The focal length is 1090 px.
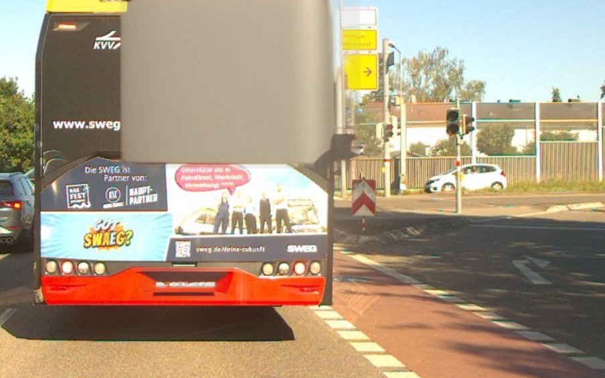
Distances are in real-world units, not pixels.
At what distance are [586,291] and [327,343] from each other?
5.94m

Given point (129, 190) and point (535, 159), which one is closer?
point (129, 190)

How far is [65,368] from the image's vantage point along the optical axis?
833 centimetres

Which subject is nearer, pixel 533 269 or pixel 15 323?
pixel 15 323

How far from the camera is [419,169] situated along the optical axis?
6664cm

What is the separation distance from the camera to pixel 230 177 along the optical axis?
29.6ft

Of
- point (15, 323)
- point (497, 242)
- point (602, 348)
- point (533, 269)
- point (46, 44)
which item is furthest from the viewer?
point (497, 242)

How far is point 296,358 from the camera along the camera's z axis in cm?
895

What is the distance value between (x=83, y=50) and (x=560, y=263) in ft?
38.1

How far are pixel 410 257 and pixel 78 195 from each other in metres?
11.2

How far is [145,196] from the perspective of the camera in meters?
8.95

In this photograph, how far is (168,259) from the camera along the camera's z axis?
9005 mm

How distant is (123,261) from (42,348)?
105 cm

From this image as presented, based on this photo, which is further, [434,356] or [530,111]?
[530,111]

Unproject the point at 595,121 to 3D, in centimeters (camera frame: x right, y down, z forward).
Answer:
(1766, -392, 6804)

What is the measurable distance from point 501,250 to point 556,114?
48.6 m

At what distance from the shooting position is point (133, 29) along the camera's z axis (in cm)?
891

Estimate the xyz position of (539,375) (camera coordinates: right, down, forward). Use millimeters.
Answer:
(1779, 1343, 8468)

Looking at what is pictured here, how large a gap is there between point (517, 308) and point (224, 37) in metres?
5.37

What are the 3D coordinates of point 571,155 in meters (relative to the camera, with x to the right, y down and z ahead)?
(16.17, -1.95, 67.68)

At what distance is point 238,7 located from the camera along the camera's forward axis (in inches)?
356

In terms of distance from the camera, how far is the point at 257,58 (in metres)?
9.04

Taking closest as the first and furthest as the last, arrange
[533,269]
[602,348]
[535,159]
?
[602,348]
[533,269]
[535,159]
